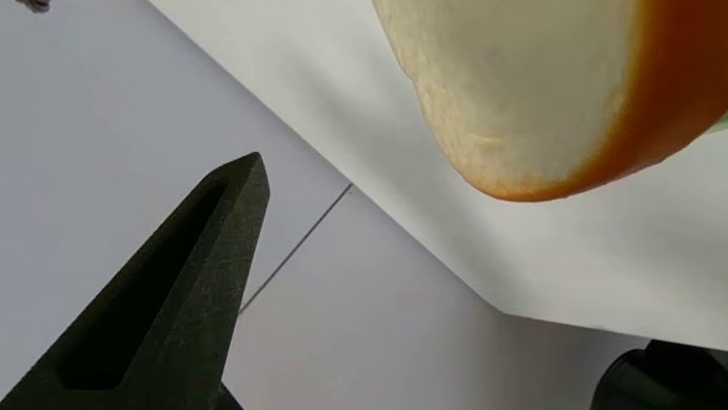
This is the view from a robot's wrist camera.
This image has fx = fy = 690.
> Camera distance of the spot at 385,365?
1) 1.41 m
2) 0.68 m
2
> Camera distance of the spot at 704,324?
1) 0.36 m
2) 0.60 m
1
> Camera distance of the spot at 652,98?
1) 0.16 m
2) 0.08 m
2
> Camera distance of the spot at 303,14?
1) 1.87 m
2) 0.42 m
3) 3.97 m
4) 0.88 m
2
